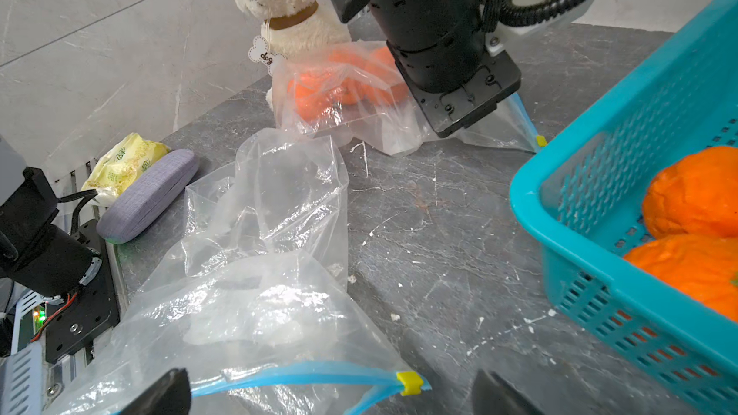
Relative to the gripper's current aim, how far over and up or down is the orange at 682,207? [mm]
226 right, then 7 up

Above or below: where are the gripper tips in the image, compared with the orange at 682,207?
below

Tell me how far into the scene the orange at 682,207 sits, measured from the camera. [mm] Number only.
192

